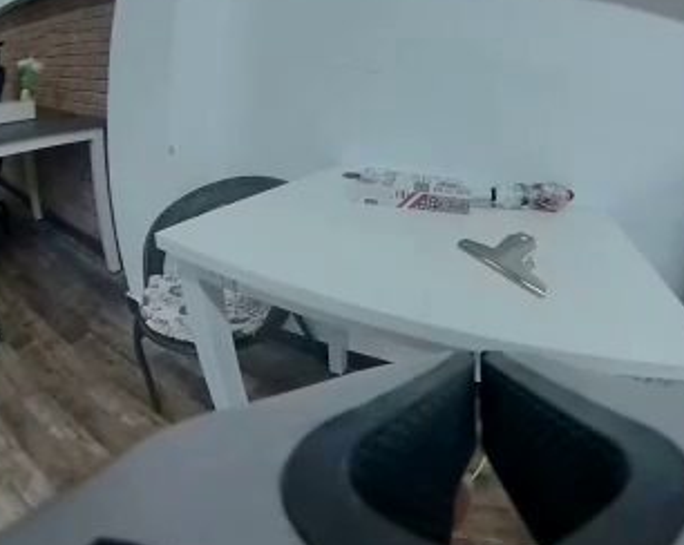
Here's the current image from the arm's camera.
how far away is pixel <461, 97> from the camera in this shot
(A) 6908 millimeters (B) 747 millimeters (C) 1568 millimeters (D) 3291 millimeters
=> B
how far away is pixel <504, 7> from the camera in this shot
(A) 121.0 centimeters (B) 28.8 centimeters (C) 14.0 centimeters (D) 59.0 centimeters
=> D
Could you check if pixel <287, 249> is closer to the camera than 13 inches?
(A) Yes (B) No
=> B
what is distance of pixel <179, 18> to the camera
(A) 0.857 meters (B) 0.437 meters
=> A
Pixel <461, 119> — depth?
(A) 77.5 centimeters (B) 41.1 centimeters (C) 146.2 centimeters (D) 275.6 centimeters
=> A
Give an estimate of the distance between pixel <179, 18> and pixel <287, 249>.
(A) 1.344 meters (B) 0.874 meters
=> B
